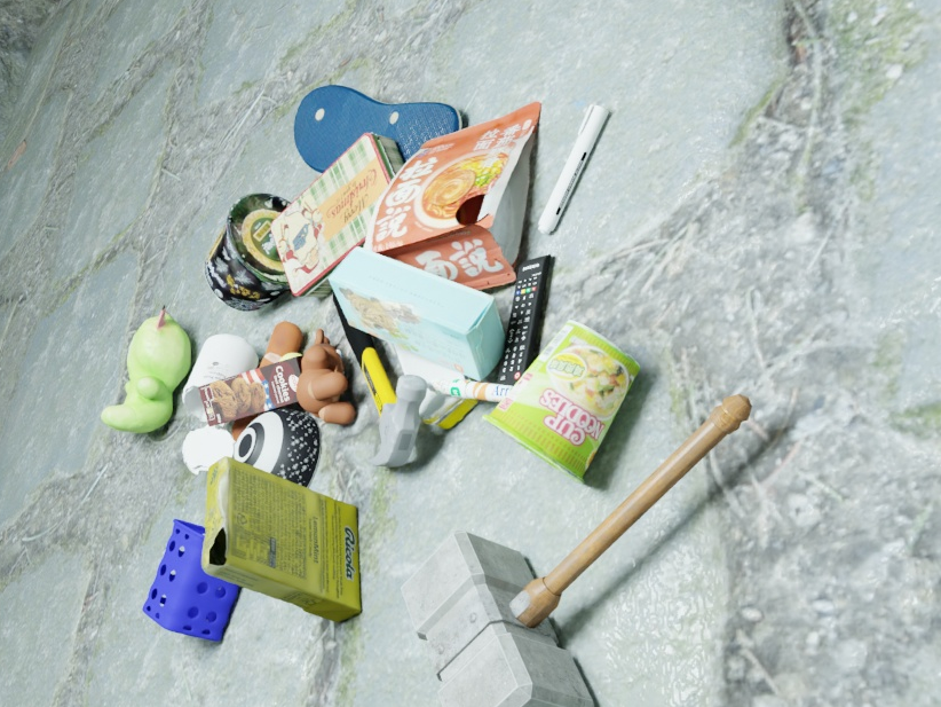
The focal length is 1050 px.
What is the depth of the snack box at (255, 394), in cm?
125.6
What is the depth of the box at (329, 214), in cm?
126.8
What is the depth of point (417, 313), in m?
0.992
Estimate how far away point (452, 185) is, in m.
1.065
